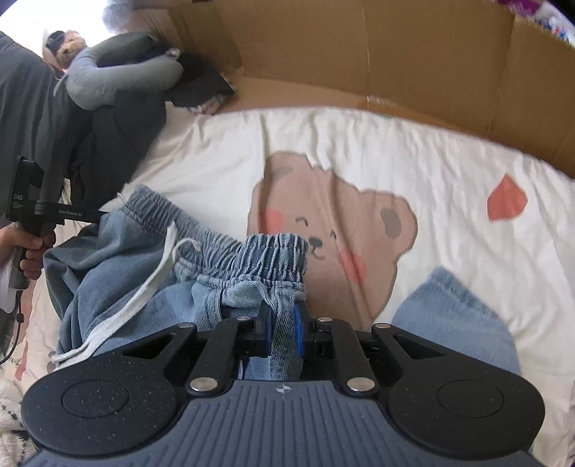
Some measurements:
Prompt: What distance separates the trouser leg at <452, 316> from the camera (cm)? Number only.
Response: 20.4

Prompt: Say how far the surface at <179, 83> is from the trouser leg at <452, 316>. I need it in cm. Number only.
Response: 60.6

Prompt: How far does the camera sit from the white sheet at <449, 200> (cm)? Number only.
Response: 26.9

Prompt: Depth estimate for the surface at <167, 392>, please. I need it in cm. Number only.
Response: 5.2

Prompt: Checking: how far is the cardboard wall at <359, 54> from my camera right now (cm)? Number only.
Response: 34.1

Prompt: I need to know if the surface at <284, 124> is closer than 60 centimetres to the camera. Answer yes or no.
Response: yes

